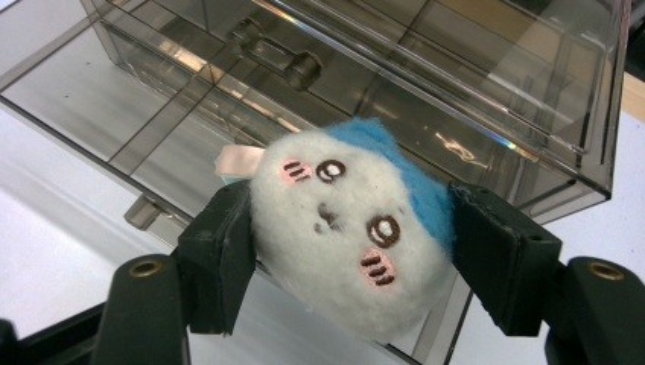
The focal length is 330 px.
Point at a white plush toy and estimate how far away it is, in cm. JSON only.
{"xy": [352, 212], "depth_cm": 7.0}
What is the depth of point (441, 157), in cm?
12.4
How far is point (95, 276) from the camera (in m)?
0.15
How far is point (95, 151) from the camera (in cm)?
18.1
